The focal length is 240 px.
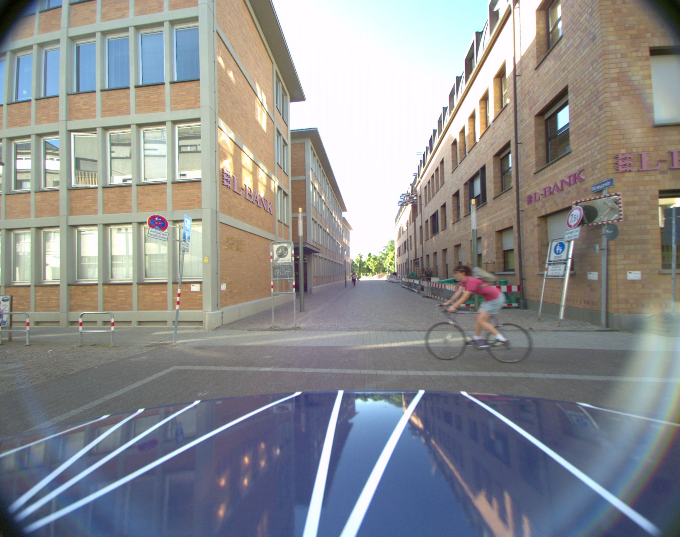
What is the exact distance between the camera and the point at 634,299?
6047mm

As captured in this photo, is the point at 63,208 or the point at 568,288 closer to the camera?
the point at 568,288

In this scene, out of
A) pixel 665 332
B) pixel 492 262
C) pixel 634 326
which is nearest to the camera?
pixel 665 332

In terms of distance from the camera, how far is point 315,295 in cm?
1927

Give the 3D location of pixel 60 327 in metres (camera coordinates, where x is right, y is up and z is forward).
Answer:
(-9.22, -1.85, 7.86)

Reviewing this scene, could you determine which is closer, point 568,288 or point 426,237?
point 568,288

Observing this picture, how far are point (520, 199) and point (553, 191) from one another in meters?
1.52

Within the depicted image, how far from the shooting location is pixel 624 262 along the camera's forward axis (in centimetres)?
609

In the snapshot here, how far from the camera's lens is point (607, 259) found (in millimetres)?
6185

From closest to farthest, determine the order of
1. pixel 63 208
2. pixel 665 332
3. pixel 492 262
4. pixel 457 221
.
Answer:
pixel 665 332
pixel 63 208
pixel 492 262
pixel 457 221

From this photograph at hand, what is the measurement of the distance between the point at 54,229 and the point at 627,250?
1696 centimetres

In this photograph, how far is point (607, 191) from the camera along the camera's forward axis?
5.98m

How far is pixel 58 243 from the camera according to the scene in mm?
7895

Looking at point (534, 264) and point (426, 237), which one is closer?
point (534, 264)

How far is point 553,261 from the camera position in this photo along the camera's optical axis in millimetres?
7115

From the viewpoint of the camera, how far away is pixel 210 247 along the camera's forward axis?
7.39 m

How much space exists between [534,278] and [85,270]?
16.0 metres

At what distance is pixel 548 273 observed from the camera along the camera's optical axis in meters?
7.25

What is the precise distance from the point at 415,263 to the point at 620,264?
28.9 metres

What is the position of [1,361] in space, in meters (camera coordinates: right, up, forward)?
(-7.52, -1.99, 5.29)

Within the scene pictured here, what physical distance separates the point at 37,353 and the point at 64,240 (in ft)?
13.5

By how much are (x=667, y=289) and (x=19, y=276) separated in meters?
19.6

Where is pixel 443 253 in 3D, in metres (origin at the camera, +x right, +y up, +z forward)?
(8.81, 1.54, 20.64)
